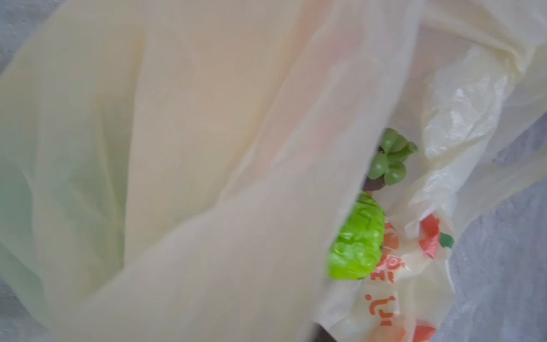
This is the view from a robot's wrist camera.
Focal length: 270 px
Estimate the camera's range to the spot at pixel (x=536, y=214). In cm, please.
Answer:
About 47.1 cm
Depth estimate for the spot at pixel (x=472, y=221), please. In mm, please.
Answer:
About 380 mm
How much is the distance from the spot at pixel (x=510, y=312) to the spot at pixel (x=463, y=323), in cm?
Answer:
About 10.4 cm
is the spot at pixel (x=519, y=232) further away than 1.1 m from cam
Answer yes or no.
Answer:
No
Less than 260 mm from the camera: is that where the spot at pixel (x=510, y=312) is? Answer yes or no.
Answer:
No
